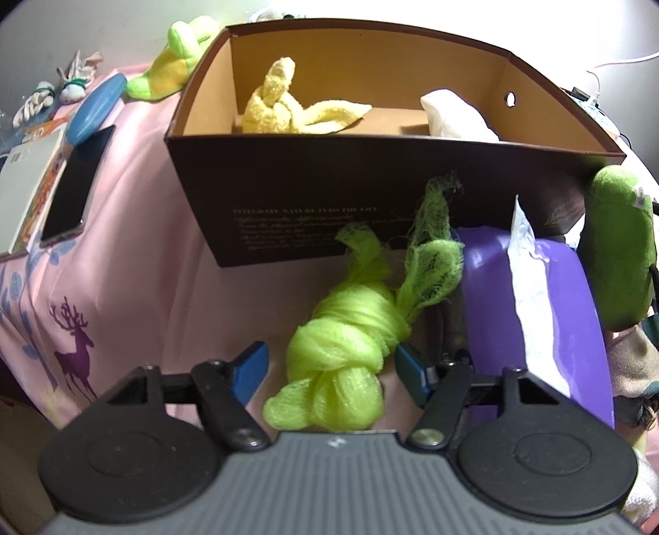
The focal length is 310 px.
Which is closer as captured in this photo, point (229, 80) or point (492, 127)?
point (229, 80)

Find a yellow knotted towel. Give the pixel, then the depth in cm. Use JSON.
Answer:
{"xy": [284, 107], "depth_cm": 24.8}

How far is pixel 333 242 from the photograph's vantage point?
0.193 metres

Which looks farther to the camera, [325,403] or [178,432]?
[325,403]

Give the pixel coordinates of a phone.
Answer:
(78, 185)

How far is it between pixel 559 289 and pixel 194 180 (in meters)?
0.195

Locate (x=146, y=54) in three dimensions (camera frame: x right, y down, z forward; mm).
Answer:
(-382, -431, 392)

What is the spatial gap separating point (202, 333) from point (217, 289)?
0.110 feet

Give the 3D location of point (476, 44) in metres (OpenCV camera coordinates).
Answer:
(0.155, -0.261, 0.251)

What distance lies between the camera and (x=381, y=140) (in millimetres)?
116

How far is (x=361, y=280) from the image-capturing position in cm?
15.9

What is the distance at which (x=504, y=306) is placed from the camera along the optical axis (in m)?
0.127

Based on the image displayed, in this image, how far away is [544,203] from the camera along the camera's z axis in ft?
0.592

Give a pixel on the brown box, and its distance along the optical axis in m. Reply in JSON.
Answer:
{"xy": [330, 173], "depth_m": 0.132}

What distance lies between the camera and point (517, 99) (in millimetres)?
274

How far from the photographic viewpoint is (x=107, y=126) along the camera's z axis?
0.298 metres

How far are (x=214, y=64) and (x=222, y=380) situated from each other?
22.9cm

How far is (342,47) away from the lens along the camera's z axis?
0.820 ft

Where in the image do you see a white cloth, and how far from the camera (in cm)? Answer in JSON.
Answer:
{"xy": [449, 111], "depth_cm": 24.6}

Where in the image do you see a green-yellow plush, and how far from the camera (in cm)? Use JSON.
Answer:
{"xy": [173, 62], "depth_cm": 30.3}

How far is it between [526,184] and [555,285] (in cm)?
6.3

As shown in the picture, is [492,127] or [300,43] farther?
[492,127]

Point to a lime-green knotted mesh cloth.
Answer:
[342, 358]
